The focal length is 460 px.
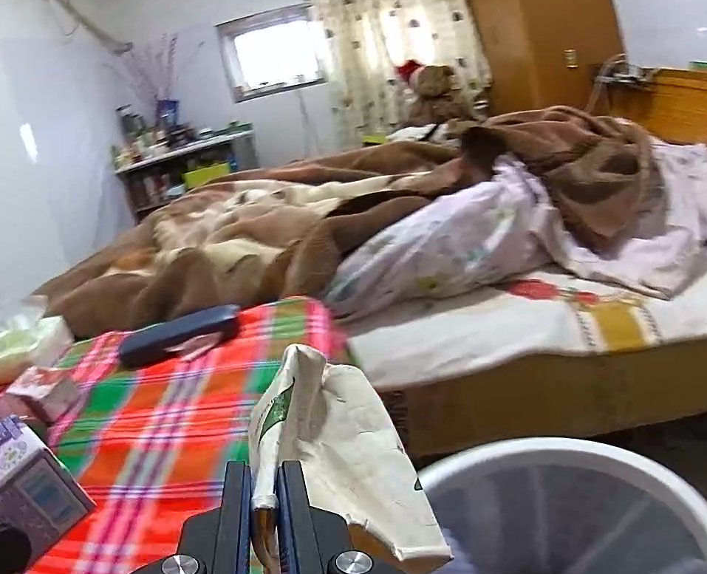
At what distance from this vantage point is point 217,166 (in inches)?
91.38

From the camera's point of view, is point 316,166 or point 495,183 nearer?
point 495,183

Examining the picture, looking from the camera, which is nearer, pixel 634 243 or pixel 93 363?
pixel 93 363

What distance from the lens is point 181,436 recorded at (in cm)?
33.5

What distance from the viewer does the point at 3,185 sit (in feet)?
4.549

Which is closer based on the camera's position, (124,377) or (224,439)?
(224,439)

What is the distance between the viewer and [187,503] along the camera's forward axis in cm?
26.6

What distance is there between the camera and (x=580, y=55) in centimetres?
168.5

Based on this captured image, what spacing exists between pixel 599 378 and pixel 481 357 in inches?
7.55

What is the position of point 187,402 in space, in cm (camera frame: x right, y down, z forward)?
(-14.9, 10.3, 38.2)

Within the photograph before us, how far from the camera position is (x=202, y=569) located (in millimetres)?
66

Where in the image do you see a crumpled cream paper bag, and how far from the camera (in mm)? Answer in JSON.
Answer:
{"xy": [341, 456], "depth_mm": 135}

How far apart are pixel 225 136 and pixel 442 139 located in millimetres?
1130

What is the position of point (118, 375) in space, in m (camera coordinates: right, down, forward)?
(-0.254, 0.092, 0.441)

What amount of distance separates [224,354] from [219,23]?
8.581 ft

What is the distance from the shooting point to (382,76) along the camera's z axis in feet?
8.037

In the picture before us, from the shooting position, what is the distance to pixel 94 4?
210.0 centimetres

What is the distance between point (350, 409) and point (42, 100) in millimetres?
2267
